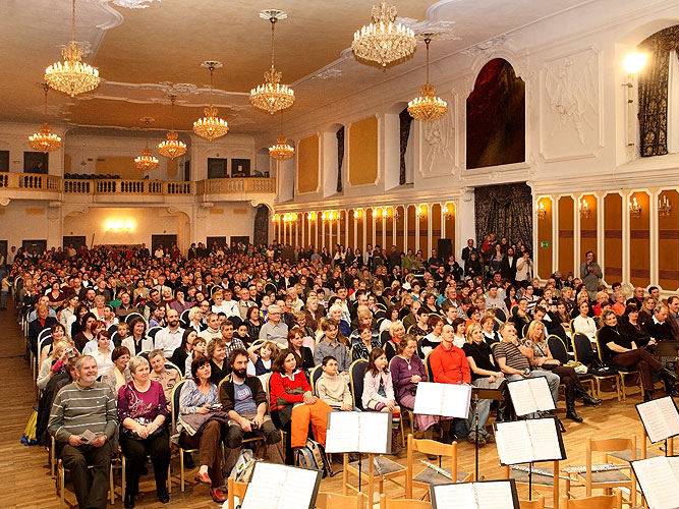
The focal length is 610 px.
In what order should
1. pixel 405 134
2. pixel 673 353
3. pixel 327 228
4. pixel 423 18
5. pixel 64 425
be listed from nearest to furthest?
pixel 64 425
pixel 673 353
pixel 423 18
pixel 405 134
pixel 327 228

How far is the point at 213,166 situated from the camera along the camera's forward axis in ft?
101

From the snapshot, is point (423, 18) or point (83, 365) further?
point (423, 18)

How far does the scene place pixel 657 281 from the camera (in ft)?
39.0

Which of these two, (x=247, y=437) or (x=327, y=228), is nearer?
(x=247, y=437)

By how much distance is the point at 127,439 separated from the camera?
494cm

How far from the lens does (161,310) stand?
322 inches

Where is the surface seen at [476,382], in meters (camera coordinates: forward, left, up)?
(6.82, -1.53, -1.42)

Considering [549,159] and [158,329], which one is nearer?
[158,329]

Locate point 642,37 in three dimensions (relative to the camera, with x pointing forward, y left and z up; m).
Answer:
(12.23, -6.02, 4.32)

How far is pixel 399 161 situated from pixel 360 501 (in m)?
17.0

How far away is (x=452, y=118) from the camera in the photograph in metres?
16.8

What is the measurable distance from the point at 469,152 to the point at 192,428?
42.0ft

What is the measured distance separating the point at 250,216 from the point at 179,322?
23536mm

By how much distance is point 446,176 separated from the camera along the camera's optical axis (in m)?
17.1

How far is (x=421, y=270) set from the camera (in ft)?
53.5

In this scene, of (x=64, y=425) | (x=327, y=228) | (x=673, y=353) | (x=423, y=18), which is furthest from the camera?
(x=327, y=228)

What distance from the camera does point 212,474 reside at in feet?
16.6

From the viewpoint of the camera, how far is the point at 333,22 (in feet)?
44.9

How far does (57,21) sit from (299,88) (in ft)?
27.0

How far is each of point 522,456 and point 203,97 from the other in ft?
65.1

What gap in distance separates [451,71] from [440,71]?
50cm

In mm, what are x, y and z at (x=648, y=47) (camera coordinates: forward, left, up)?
(12284, -6172, 4133)
